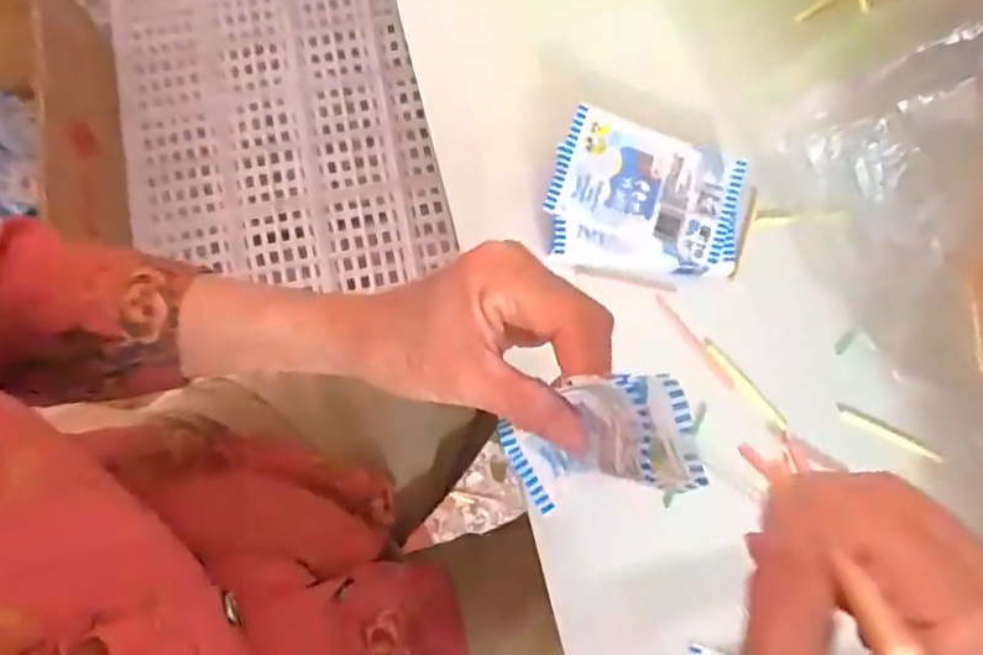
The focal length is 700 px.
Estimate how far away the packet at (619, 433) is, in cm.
26.8
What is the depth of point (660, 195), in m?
0.394
